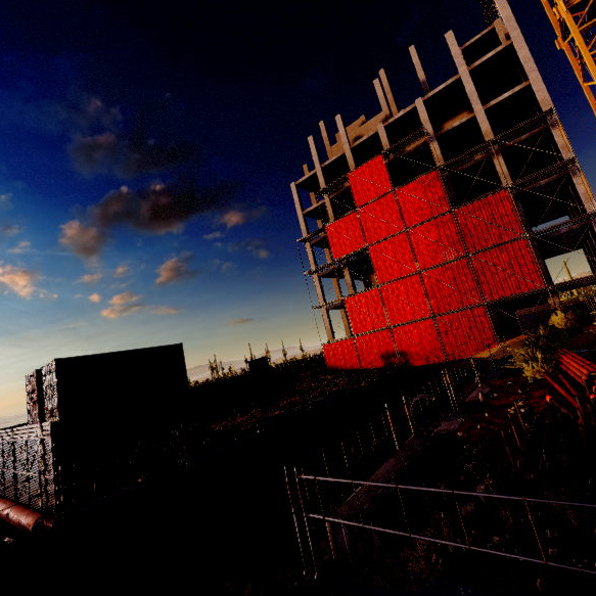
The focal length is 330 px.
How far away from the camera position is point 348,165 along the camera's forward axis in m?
38.6

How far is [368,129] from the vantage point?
126ft

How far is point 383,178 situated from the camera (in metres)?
30.7

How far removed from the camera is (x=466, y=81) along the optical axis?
2804 cm

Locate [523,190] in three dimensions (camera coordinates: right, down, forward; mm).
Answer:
(17817, -8496, 25879)

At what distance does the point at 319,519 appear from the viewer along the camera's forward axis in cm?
1452

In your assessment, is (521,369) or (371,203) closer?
(521,369)

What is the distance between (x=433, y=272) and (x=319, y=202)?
638 inches

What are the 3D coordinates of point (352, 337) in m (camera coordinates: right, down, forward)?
(5.44, 3.93, 32.84)

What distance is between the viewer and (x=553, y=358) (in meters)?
13.5

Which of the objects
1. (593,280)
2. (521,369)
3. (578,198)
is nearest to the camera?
(521,369)

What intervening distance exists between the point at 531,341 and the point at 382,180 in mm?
19724

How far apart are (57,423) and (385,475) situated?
41.5 feet

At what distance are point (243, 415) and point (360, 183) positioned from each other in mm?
23950

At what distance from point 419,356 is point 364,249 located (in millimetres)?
11416

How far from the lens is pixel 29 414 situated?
17020 mm

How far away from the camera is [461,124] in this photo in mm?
28847

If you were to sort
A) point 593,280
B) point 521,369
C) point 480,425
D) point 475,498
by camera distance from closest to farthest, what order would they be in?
point 475,498 < point 480,425 < point 521,369 < point 593,280

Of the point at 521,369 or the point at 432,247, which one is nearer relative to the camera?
the point at 521,369

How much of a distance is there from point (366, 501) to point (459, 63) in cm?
3559

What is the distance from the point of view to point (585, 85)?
15178 mm

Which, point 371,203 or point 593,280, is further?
point 371,203

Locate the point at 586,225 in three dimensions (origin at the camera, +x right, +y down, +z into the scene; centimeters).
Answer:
(2077, -526, 2378)
